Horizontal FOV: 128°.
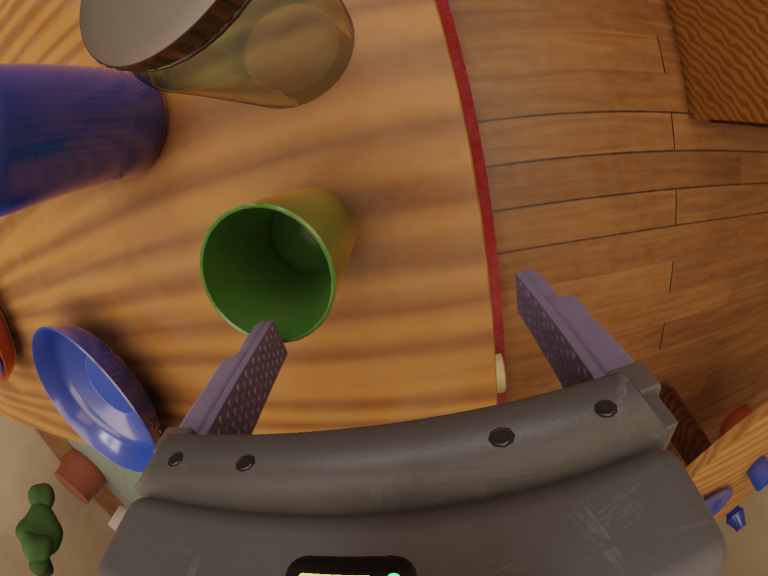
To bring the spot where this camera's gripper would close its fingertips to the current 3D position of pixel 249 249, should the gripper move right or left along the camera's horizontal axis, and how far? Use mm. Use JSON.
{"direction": "left", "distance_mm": 87}

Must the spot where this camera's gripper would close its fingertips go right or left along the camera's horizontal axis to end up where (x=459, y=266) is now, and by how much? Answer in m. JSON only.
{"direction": "right", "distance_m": 0.048}

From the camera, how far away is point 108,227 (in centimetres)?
24.4

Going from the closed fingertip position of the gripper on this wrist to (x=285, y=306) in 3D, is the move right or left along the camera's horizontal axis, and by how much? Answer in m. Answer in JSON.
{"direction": "left", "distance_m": 0.062}

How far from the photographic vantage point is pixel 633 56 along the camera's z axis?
2.224 feet

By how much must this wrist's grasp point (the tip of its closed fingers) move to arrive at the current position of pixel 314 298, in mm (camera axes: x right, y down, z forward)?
(-45, -7, 44)

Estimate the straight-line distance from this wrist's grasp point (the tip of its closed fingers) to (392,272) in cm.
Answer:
9.2

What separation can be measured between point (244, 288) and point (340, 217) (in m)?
0.068

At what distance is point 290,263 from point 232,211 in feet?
0.321

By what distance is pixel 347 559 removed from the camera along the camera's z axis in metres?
0.038

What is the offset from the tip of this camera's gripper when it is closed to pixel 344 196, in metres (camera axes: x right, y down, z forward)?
(-0.031, -0.074, 0.070)

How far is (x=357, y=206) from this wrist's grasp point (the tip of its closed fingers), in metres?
0.101

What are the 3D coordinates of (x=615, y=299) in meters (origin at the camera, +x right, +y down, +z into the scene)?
(0.804, 0.040, 1.002)

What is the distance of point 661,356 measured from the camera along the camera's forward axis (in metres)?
1.079

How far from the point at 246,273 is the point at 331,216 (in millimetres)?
63

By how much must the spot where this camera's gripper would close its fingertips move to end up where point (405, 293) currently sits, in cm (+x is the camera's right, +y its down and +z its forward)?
(1.1, -0.9, 9.4)

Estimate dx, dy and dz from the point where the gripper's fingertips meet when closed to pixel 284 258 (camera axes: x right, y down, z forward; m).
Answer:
(-0.075, -0.033, 0.081)

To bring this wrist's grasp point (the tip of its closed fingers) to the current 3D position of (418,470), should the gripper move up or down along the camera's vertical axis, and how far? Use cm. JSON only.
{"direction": "down", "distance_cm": 1.8}

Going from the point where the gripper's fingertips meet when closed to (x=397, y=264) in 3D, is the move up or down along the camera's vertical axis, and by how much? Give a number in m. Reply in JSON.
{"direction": "up", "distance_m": 0.029}

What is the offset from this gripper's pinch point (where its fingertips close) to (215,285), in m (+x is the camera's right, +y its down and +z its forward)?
(-0.091, -0.014, 0.010)
